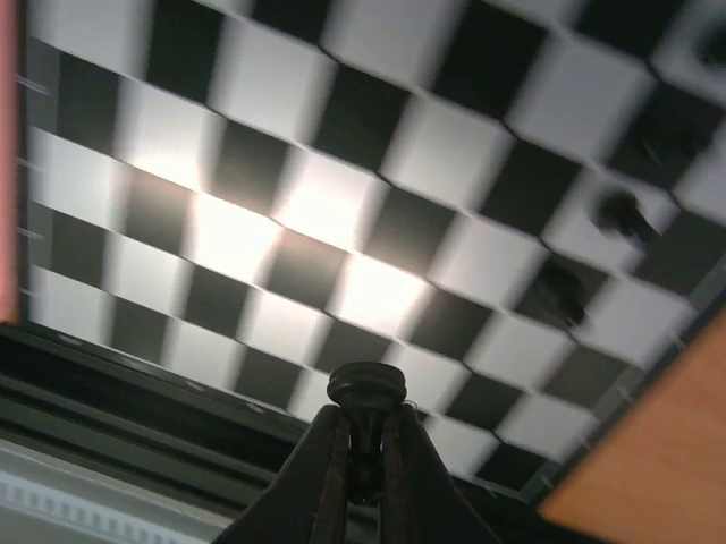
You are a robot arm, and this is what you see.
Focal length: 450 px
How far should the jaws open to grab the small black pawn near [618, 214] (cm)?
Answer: roughly 1.8 cm
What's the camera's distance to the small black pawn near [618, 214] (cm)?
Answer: roughly 15.4 cm
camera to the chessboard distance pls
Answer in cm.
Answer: roughly 16.8 cm
